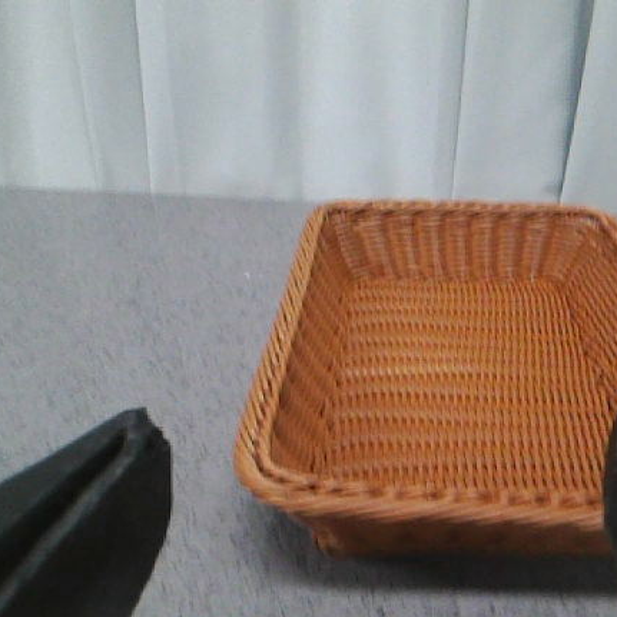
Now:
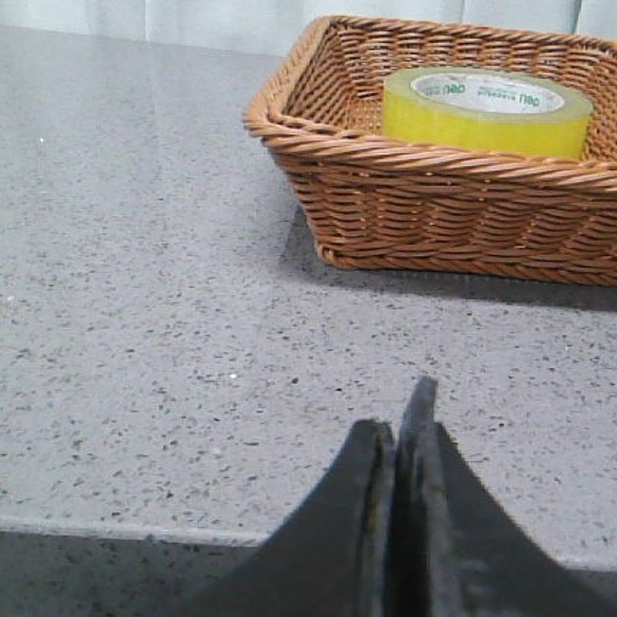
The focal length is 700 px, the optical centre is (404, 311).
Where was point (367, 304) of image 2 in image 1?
[358, 611]
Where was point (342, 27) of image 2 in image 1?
[337, 216]
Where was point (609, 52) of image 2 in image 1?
[596, 223]
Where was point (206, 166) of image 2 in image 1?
[208, 399]
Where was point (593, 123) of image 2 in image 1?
[582, 302]
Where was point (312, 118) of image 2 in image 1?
[306, 362]
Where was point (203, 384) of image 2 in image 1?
out of view
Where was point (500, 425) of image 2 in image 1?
out of view
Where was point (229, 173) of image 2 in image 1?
[230, 409]
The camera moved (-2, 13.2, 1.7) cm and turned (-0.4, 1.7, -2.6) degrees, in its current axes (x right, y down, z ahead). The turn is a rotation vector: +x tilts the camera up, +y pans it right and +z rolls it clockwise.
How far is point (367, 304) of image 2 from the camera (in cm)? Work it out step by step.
Match in image 1: (358, 611)
Lens distortion: small
Without the rotation = (358, 611) rotated by (0.4, -1.7, 2.6) degrees = (324, 603)
Disparity in y = 603 − 304 = 299 px
Pixels from centre = 603 − 311 = 292 px
Depth = (focal length × move down − pixels from centre × move ahead) ÷ disparity = (700 × 13.2 − 292 × 1.7) ÷ 299 = (9240 − 496.4) ÷ 299 = 8743.6 ÷ 299 = 29.2 cm
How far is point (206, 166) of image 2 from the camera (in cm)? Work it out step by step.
Match in image 1: (208, 399)
Lens distortion: small
Without the rotation = (208, 399) rotated by (0.4, -1.7, 2.6) degrees = (182, 385)
Disparity in y = 385 − 166 = 219 px
Pixels from centre = 385 − 311 = 74 px
Depth = (focal length × move down − pixels from centre × move ahead) ÷ disparity = (700 × 13.2 − 74 × 1.7) ÷ 219 = (9240 − 125.8) ÷ 219 = 9114.2 ÷ 219 = 41.6 cm
